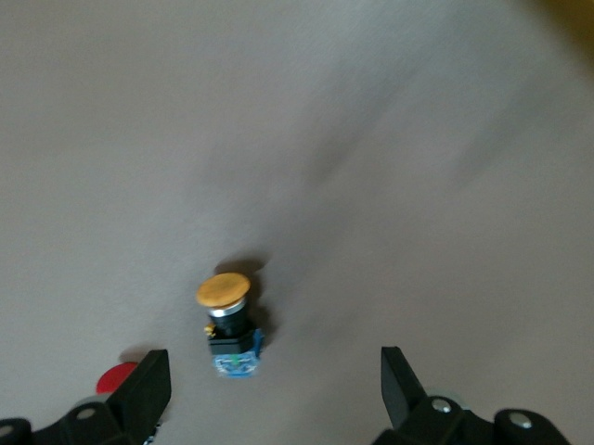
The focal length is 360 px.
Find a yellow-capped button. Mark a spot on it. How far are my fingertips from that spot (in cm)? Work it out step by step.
Where the fingertips would meet: at (275, 354), depth ≈ 16.4 cm
Yellow-capped button: at (224, 289), depth ≈ 25.6 cm
Forward = object depth - fingertip depth = 25.6 - 16.4 = 9.2 cm
Right of the fingertips ≈ -4.3 cm
Down from the fingertips ≈ -1.3 cm
Total distance = sqrt(forward^2 + right^2 + down^2) = sqrt(9.2^2 + (-4.3)^2 + (-1.3)^2) = 10.2 cm
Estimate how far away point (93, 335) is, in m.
0.314
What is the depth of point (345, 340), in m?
0.290
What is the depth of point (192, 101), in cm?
23.9
